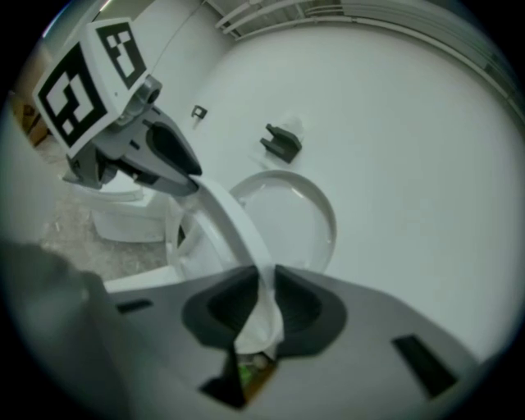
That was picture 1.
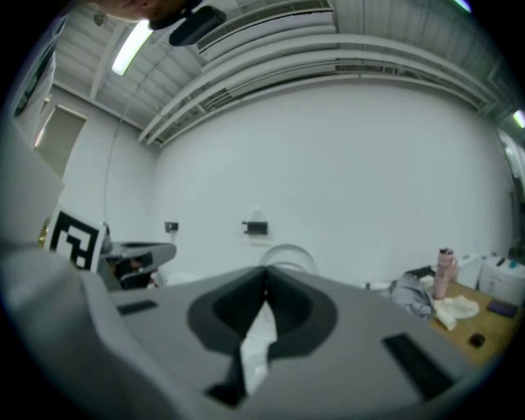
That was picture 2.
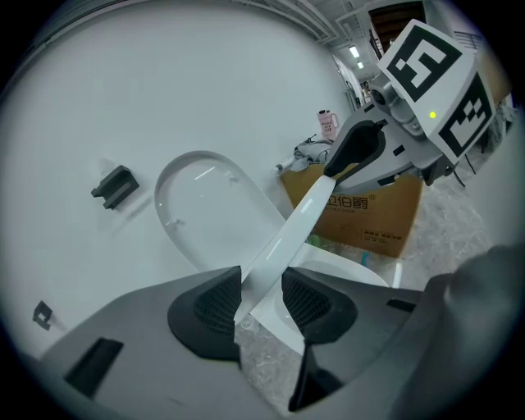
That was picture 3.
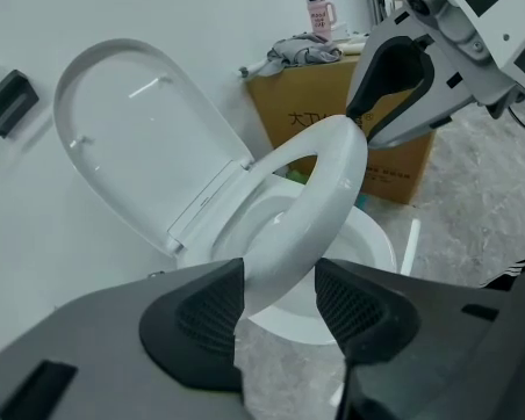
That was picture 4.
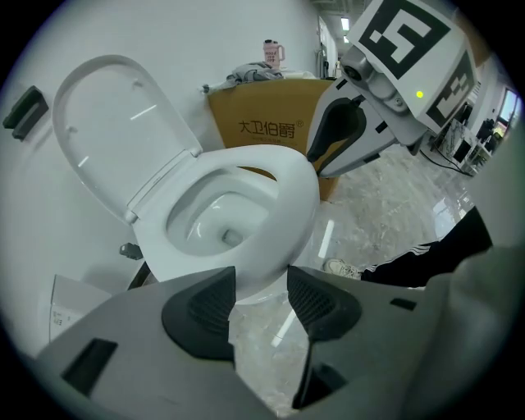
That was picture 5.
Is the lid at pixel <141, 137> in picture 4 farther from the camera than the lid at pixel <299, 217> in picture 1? Yes.
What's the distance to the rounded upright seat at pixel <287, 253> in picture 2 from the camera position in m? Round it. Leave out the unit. 0.67
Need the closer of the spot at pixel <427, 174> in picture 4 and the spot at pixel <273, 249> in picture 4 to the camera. spot at pixel <273, 249> in picture 4
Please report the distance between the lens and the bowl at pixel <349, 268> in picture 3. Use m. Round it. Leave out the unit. 0.36
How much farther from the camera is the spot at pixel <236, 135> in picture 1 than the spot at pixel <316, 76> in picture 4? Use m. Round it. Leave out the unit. 0.25
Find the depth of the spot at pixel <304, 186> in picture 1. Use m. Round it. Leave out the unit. 0.32
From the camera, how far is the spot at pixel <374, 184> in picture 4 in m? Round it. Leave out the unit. 0.75
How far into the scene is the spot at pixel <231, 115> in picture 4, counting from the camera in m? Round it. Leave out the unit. 0.76
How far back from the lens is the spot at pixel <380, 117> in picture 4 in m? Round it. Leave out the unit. 0.46
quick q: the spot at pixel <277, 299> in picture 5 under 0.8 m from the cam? Yes.
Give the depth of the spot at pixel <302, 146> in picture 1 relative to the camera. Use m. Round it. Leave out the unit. 0.51
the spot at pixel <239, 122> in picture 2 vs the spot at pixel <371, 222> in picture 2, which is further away spot at pixel <239, 122> in picture 2
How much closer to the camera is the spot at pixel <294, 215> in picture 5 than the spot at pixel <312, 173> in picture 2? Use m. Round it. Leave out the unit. 0.74
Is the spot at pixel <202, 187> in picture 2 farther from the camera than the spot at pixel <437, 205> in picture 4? Yes.
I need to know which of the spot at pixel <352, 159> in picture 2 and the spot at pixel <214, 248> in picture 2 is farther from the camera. spot at pixel <214, 248> in picture 2
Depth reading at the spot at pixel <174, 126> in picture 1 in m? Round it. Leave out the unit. 0.13
